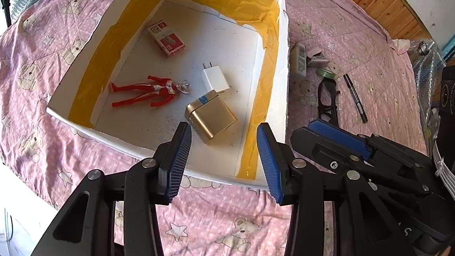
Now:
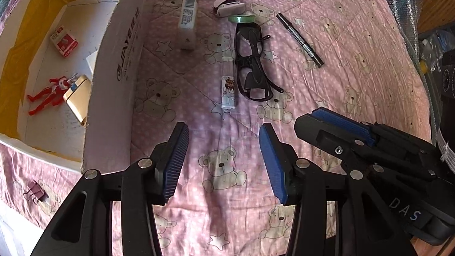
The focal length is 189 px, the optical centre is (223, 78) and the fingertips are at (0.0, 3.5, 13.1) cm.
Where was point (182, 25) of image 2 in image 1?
[299, 71]
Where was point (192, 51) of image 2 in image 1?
[291, 91]
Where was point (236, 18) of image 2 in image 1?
[323, 72]
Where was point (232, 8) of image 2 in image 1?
[320, 62]
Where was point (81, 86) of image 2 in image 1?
[213, 102]
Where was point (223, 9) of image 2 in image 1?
[314, 61]
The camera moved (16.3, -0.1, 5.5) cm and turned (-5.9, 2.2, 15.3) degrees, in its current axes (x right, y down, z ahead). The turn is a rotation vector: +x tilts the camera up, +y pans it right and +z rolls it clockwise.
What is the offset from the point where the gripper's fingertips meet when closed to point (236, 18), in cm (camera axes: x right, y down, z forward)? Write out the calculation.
Same point in image 1: (323, 72)
Lens distortion: too large to triangulate
Estimated depth ≈ 30.9 cm
Right of the camera ≈ 2.2 cm
Down from the camera ≈ -10.1 cm
Offset = (right, down, depth) - fingertips = (2.2, -10.1, 30.9) - (0.0, 3.5, 13.1) = (2.2, -13.6, 17.8) cm
Would closing now pinch that exact spot? no
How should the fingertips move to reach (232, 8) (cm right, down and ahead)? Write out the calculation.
Same point in image 1: (320, 62)
Lens distortion: too large to triangulate
Estimated depth ≈ 33.0 cm
Right of the camera ≈ 1.6 cm
Down from the camera ≈ -12.8 cm
Offset = (right, down, depth) - fingertips = (1.6, -12.8, 33.0) - (0.0, 3.5, 13.1) = (1.6, -16.3, 19.9) cm
Would closing now pinch that exact spot? no
